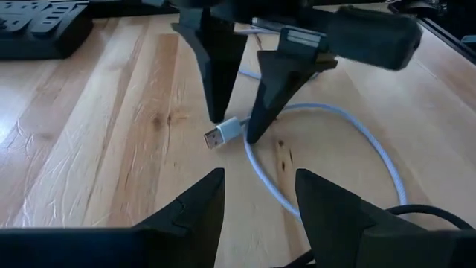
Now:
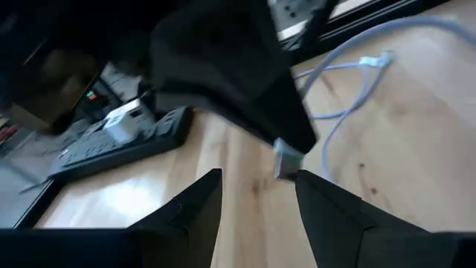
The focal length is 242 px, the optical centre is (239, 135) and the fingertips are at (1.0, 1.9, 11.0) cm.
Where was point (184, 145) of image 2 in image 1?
[71, 58]
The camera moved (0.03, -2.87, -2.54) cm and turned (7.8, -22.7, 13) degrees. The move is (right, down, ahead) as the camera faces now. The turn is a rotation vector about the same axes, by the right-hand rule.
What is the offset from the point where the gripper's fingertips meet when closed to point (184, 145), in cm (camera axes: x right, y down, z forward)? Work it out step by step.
In image 1: (71, 58)
Lens distortion: small
Corrected for the turn = (71, 58) rotated by (-7.8, 22.7, -13) degrees = (182, 125)
Disparity in y = 125 - 145 = -20 px
Pixels from centre = 125 - 135 = -10 px
Depth = (focal length × move down - pixels from centre × move ahead) / disparity = (242 × (-2.87) - (-10) × (-2.54)) / (-20) = (-694.54 - 25.4) / (-20) = -719.94 / (-20) = 36.0 cm
Right of the camera = (x - centre x) × depth / focal length = (184 - 239) × 36.0 / 242 = -8.2 cm
Down from the camera = (y - centre y) × depth / focal length = (145 - 135) × 36.0 / 242 = 1.5 cm
From the fingertips = (right, down, depth) - fingertips = (-8.2, 1.5, 36.0) - (1.0, 1.9, 11.0) = (-9.2, -0.4, 25.0) cm
Between the fingers? no
